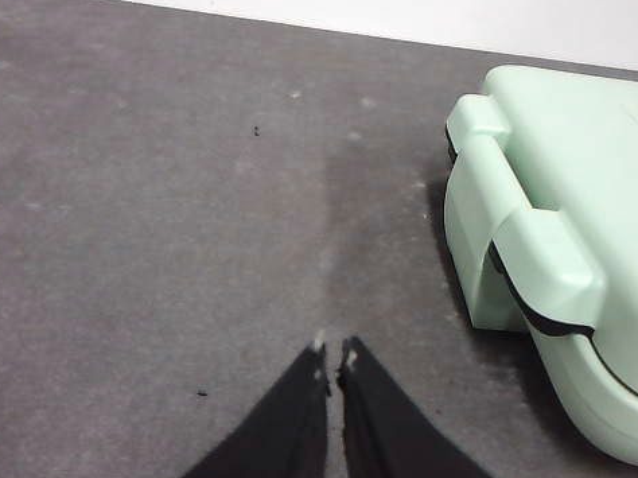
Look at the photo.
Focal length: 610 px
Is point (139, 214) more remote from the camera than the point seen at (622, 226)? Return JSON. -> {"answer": true}
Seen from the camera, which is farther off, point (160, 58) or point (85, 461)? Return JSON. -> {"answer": "point (160, 58)"}
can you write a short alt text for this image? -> a robot gripper over a dark grey surface beside a pale green case-like object.
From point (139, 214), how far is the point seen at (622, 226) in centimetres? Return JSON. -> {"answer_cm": 25.0}
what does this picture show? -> a pale mint green case-like object with rounded edges sits at the right on a mottled dark grey surface, with the dark tips of a gripper reaching in from the bottom.
